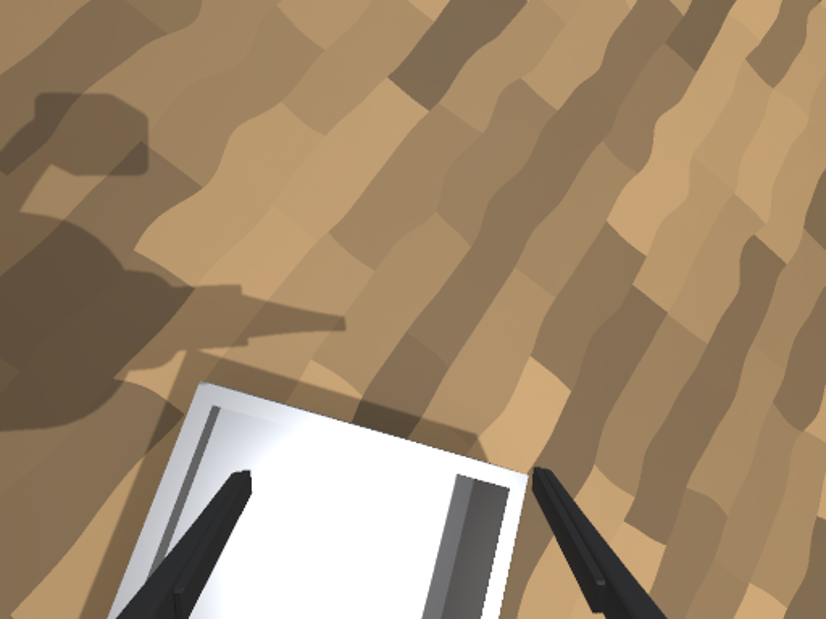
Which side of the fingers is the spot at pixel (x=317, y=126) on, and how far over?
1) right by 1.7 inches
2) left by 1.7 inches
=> 2)
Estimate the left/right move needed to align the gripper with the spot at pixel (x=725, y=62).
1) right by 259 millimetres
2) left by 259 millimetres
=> 1)
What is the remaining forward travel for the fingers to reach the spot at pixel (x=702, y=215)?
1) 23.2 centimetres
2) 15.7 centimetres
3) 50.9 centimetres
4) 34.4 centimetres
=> 1)
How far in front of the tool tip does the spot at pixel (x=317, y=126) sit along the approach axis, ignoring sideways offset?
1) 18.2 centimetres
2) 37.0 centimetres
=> 1)
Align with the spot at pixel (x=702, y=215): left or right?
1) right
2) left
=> 1)
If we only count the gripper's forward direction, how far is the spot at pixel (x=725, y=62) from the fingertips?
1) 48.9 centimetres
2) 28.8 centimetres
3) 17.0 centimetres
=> 2)
